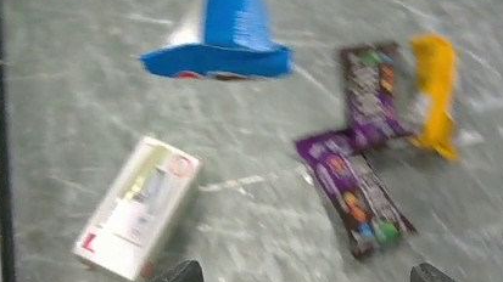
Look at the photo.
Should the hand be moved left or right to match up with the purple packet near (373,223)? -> right
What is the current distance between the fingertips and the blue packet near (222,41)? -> about 11.3cm
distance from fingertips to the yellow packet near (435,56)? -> about 35.3cm
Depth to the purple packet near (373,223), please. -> about 40.1cm
